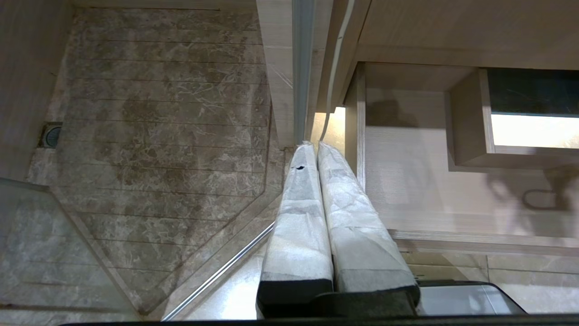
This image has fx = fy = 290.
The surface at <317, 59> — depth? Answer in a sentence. The surface at <317, 59> lies at roughly 45.5 cm from the camera.
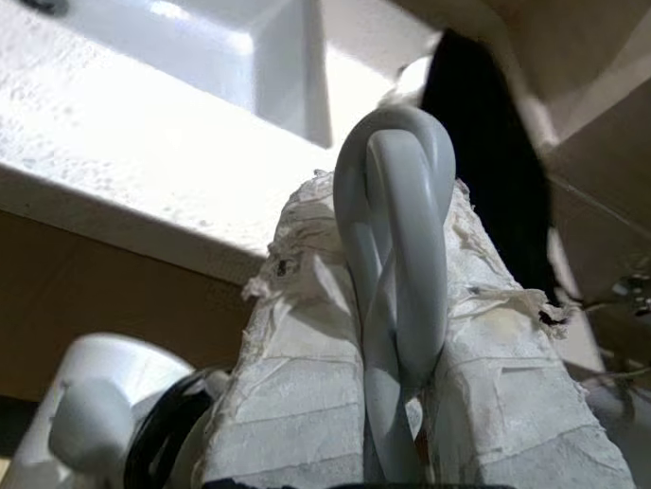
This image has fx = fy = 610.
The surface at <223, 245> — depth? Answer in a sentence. The surface at <223, 245> lies at roughly 39.5 cm from the camera.
